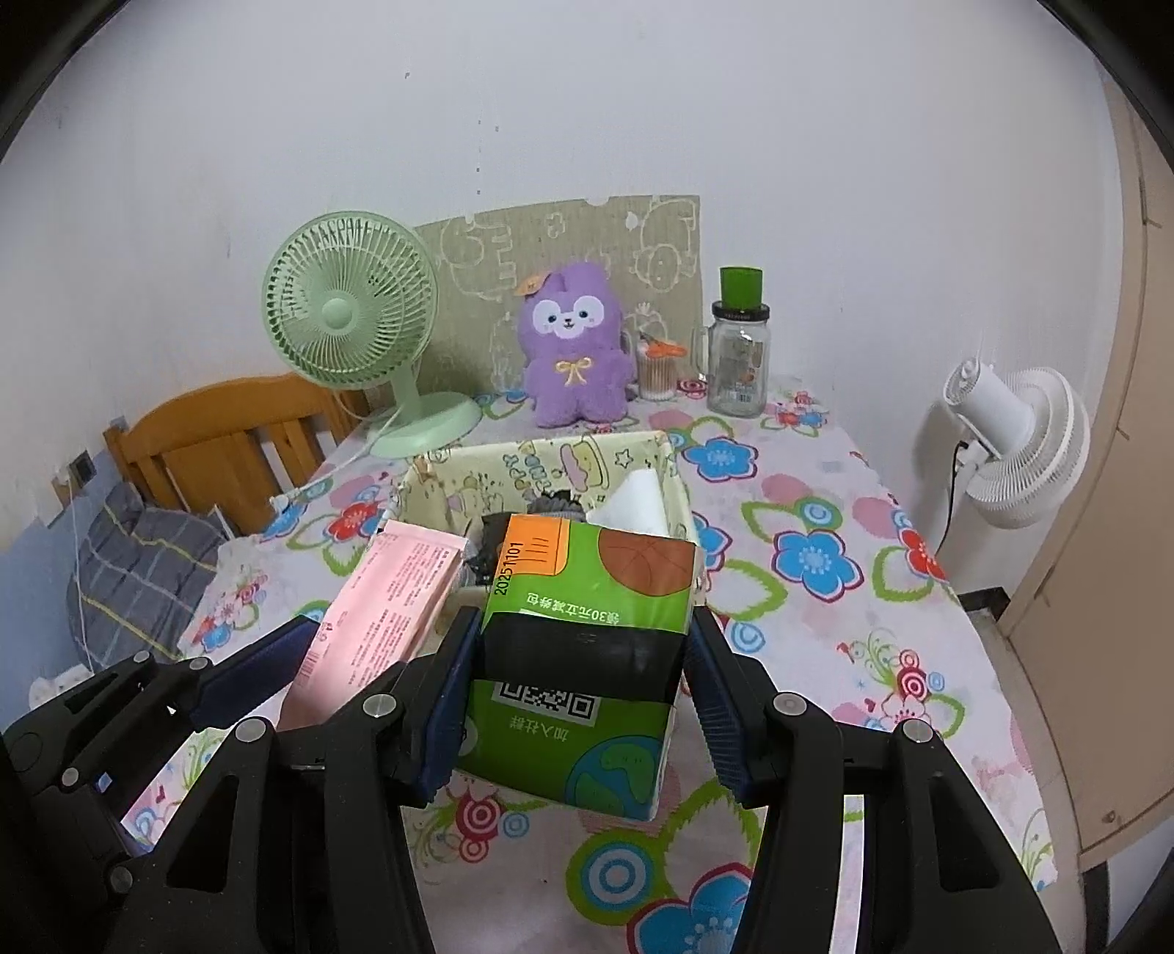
**which way does the green pack move in the image to get to the green lid, up or down?
a: up b: down**
a

**From the green lid seen at (739, 282), in which camera directions and by how much does the purple plush toy seen at (569, 326) lie? Left/right, up/down, forward/back please.
a: 200 mm to the left; 35 mm up; 76 mm forward b: 200 mm to the left; 35 mm down; 76 mm forward c: 200 mm to the right; 35 mm up; 76 mm forward d: 200 mm to the right; 35 mm down; 76 mm forward**
b

**Against the green pack as a reference, what is the depth of the green lid relative to the camera? Pick farther or closer.
a: farther b: closer**
a

**Given a 90 mm finger opening, is the purple plush toy too wide?
a: Yes b: No**
a

